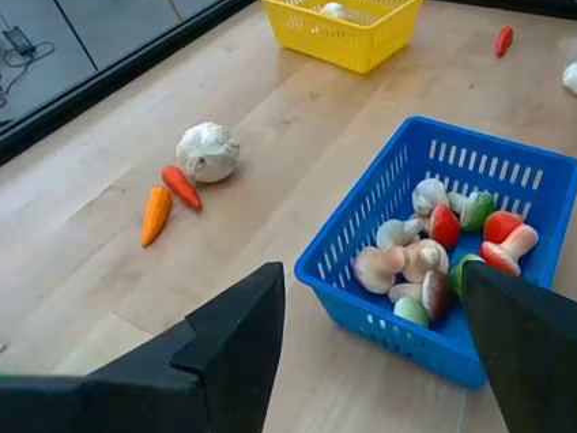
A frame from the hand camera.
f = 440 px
If the toy mushroom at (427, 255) were turned to face the garlic bulb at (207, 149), would it be facing to the right or left in the photo?
1: left
2: right
Answer:
1
If a person described the toy mushroom as being to the left of the garlic bulb here, did they get it right?
1: yes
2: no
Answer:
2
